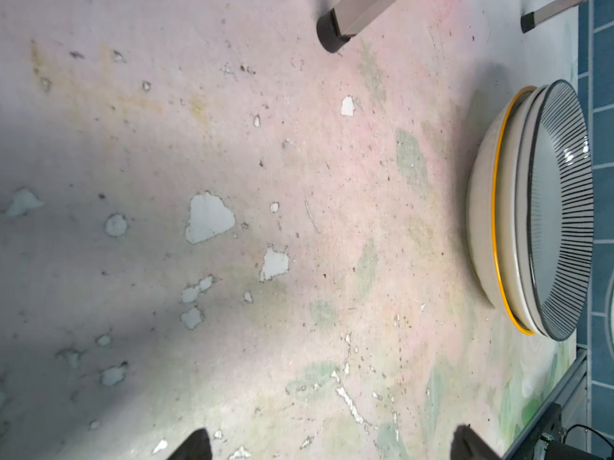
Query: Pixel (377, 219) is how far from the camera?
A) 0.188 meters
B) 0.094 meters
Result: A
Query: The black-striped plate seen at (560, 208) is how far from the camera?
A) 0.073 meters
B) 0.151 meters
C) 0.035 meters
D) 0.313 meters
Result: D
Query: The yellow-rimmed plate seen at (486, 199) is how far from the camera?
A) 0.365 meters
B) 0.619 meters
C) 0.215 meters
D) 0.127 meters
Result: C
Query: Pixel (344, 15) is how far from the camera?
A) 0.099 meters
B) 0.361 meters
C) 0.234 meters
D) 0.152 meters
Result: D
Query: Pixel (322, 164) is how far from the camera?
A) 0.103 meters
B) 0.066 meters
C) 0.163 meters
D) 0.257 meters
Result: C
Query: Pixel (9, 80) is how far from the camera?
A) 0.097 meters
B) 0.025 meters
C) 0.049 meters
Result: A
